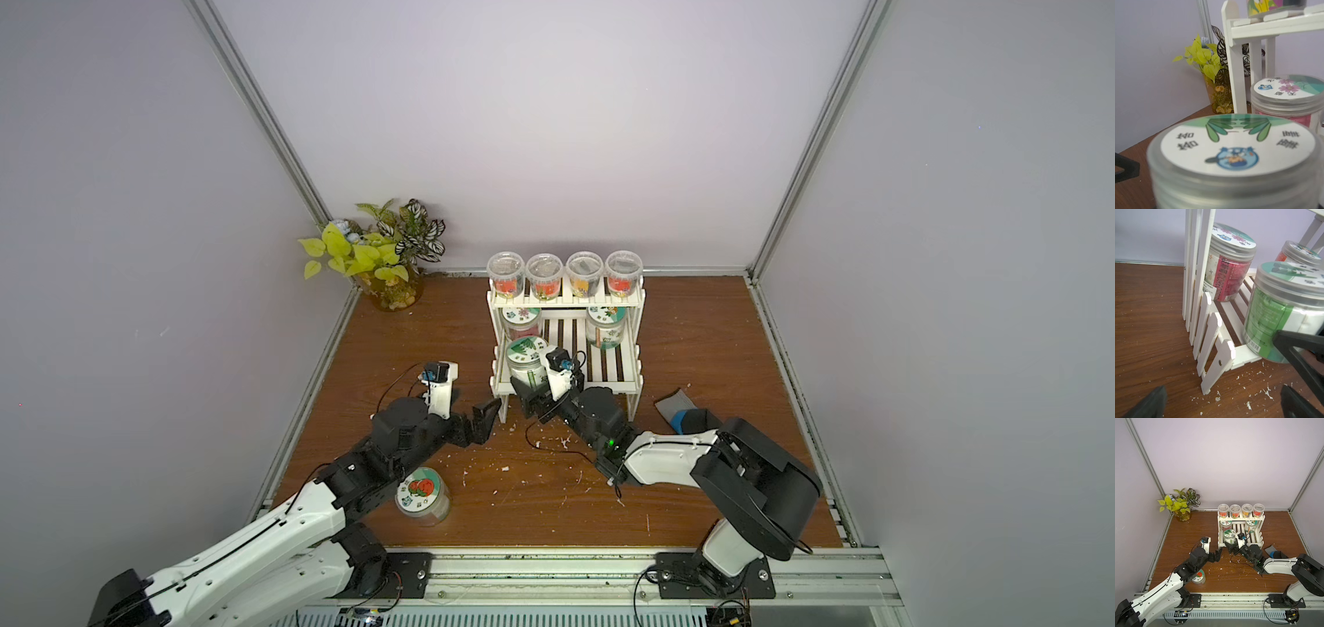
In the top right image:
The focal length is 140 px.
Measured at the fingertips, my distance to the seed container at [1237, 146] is 50 mm.
